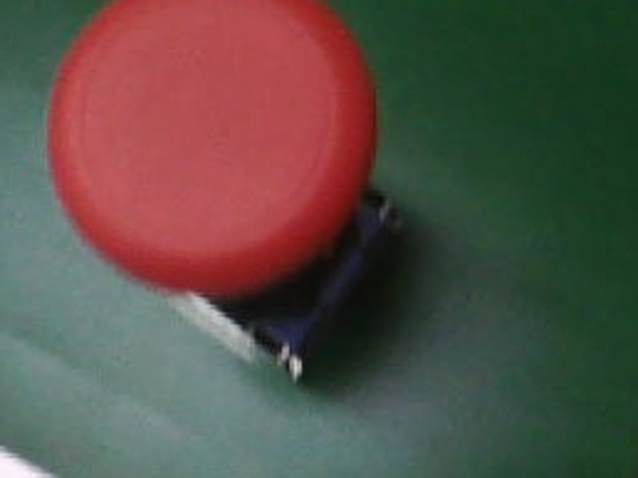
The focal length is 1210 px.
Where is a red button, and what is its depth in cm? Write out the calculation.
Position in the image: (213, 97)
Edges: (50, 130), (374, 130)
Span in the image = 374 - 50 = 324 px
Physical span ≈ 3.3 cm
Depth = focal length × physical span / span in the image = 1210 × 3.3 / 324 = 12.3 cm
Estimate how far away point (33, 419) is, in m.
0.205
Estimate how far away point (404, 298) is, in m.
0.203
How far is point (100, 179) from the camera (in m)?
0.122
